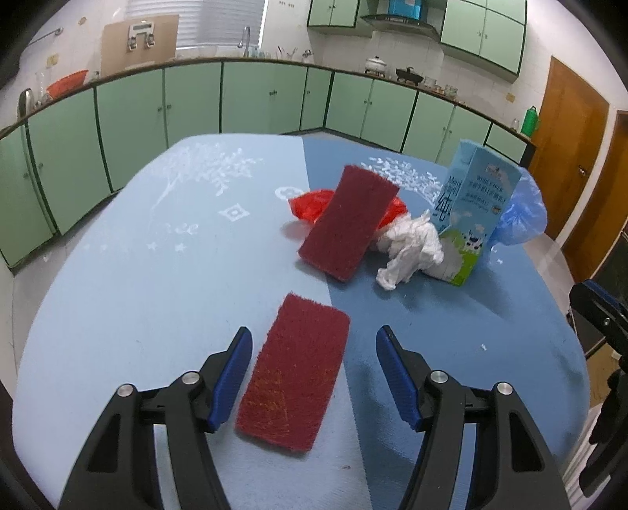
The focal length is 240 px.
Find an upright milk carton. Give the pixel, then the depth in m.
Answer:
(473, 212), 0.158 m

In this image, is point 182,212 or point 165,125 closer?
point 182,212

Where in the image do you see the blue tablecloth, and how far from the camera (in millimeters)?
(137, 283), 146 millimeters

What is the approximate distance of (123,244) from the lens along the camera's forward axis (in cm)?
16.9

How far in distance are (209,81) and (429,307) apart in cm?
175.5

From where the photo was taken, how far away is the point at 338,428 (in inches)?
4.03

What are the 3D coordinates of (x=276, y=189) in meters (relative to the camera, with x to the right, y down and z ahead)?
(-0.042, -0.088, 0.261)

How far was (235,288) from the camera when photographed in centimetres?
15.9

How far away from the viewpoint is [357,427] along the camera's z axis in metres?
0.104

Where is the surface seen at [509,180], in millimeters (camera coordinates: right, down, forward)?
(151, -67, 131)

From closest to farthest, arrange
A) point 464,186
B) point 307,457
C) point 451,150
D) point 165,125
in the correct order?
point 307,457 < point 464,186 < point 165,125 < point 451,150

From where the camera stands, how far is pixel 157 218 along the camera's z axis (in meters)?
0.200

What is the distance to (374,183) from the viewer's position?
0.171 metres

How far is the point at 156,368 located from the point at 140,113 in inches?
60.66

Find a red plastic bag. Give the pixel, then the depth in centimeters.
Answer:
(310, 206), 20.0 centimeters

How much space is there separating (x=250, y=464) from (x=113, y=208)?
0.950ft

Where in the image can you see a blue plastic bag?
(524, 214)

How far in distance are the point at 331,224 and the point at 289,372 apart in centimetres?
10.9

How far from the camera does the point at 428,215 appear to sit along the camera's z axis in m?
0.163

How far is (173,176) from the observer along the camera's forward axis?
10.38 inches

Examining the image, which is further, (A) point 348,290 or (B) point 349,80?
(B) point 349,80
